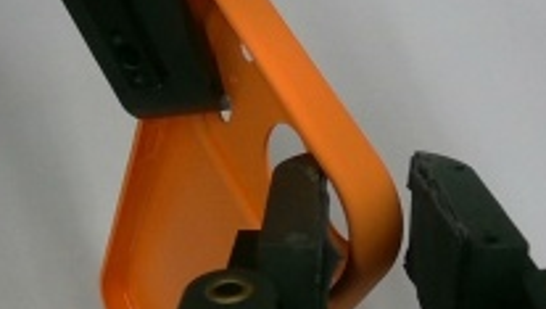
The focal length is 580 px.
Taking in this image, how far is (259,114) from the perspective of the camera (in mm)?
111

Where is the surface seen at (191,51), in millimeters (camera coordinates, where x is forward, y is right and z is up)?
(109, -15, 19)

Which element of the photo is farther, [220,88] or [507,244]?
[220,88]

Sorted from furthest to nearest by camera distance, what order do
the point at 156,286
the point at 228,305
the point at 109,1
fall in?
the point at 156,286, the point at 109,1, the point at 228,305

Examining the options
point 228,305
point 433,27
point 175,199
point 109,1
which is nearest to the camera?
point 228,305

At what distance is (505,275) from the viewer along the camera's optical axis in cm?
6.9

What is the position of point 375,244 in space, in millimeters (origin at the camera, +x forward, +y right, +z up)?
(86, 16, -14)

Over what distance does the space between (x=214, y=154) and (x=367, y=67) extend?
0.571ft

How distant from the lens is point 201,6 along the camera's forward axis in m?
0.11

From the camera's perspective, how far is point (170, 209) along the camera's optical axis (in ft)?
0.56

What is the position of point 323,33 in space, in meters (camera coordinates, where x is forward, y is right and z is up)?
(0.298, 0.027, 0.063)

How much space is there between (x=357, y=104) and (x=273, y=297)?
225mm

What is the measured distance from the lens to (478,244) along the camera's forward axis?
6.9 cm

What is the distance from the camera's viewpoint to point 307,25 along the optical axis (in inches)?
11.80

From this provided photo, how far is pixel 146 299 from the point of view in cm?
20.2

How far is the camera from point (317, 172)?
0.09 metres

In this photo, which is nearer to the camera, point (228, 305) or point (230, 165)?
point (228, 305)

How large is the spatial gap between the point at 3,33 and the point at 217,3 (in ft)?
0.73

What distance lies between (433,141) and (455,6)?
0.09 metres

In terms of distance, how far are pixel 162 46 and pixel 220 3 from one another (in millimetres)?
19

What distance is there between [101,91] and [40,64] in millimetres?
32

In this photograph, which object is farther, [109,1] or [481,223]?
[109,1]

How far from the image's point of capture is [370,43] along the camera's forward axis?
298mm
